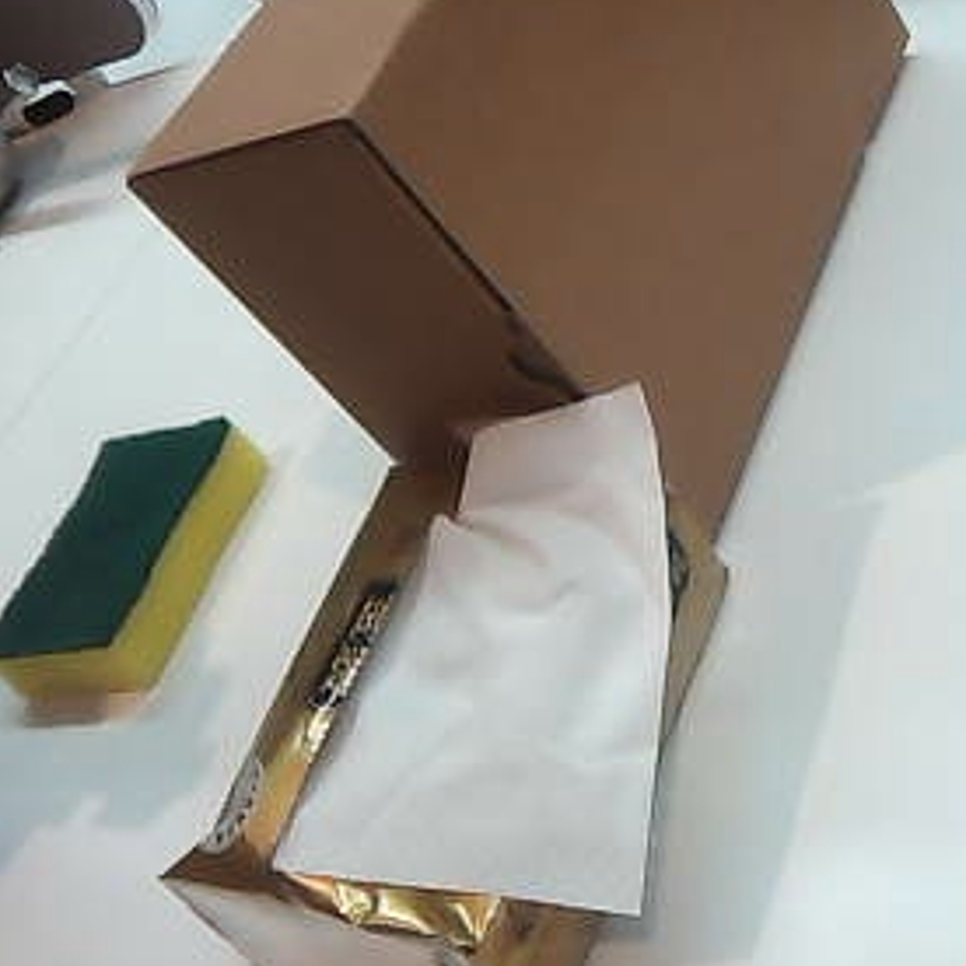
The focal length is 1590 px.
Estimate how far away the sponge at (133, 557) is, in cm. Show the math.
Physical span: about 11.7 cm
Edges: (47, 697), (220, 417)
Span in pixels = sqrt((220 - 47)^2 + (697 - 417)^2) = 329 px
Distance = focal length * physical span / span in pixels = 1590 * 11.7 / 329 = 56.5 cm
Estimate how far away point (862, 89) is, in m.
0.556
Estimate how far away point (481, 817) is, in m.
0.364
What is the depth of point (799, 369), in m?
0.499
